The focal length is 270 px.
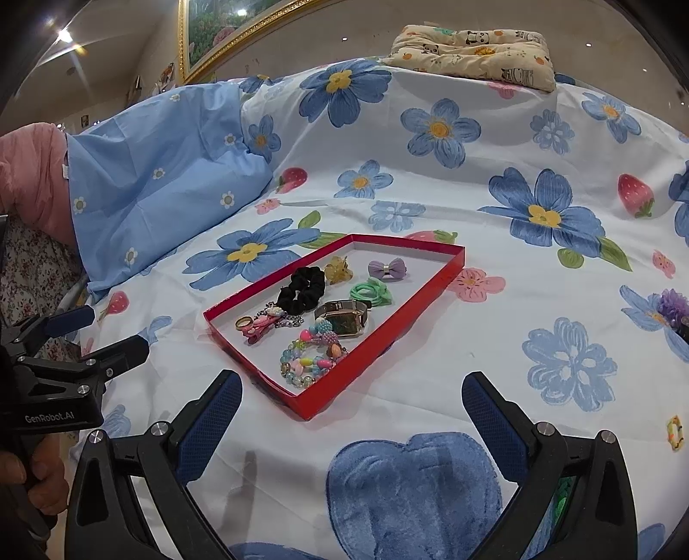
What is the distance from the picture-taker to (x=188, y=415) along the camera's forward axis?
7.2 cm

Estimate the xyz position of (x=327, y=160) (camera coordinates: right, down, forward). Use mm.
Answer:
(-62, -368, 655)

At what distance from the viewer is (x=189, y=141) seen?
0.68 metres

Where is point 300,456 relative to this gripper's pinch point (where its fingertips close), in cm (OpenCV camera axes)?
(-3.0, 5.9, 0.5)

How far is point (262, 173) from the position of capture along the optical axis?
0.73 metres

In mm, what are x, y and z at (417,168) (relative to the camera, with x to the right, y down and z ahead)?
(155, -293, 547)

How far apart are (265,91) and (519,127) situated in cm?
79.9

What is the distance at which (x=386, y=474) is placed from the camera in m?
0.12

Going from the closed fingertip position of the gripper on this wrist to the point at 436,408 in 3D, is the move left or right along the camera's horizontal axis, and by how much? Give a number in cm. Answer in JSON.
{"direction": "right", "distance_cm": 6.0}

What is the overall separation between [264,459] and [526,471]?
142mm

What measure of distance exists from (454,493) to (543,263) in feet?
1.09

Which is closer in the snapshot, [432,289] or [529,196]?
[432,289]

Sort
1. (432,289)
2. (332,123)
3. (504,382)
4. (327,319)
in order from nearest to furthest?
(504,382) → (327,319) → (432,289) → (332,123)

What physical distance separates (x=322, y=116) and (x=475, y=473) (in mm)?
765

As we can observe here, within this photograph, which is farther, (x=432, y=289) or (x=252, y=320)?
(x=252, y=320)

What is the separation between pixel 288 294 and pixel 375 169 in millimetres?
431

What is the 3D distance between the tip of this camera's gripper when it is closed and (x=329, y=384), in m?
0.06

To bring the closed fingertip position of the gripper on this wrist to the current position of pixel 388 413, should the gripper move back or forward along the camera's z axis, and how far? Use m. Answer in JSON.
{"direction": "forward", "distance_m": 0.042}

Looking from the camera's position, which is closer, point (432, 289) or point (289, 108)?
point (432, 289)

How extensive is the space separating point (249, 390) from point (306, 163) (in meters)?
0.68

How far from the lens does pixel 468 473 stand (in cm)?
10.9

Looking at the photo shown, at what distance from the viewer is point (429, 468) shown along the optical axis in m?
0.12

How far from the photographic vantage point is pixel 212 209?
0.63m

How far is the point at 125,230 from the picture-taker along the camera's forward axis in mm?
492

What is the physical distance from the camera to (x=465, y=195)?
50.1cm

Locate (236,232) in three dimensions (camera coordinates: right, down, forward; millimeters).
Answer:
(-274, -153, 588)

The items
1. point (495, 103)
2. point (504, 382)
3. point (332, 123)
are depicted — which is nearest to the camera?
point (504, 382)
